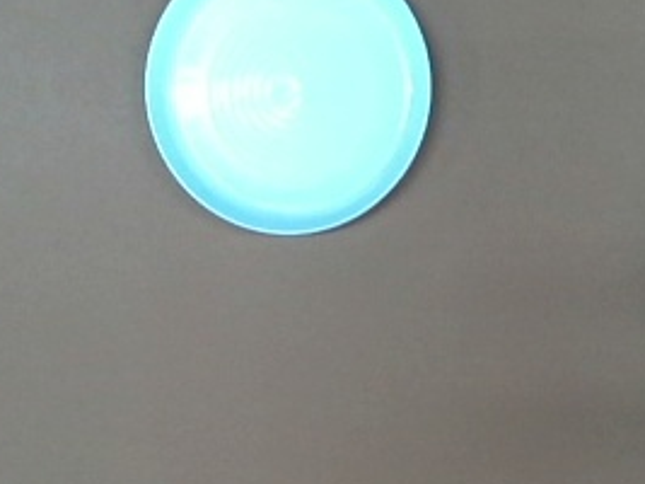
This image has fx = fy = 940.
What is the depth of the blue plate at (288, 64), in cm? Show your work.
Physical span ≈ 18.5 cm
Edges: (146, 87), (431, 87)
Span in the image = 431 − 146 = 285 px
Depth = focal length × physical span / span in the image = 940 × 18.5 / 285 = 61.0 cm
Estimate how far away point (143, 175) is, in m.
0.633
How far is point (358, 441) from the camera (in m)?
0.659
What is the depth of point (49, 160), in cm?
63.5
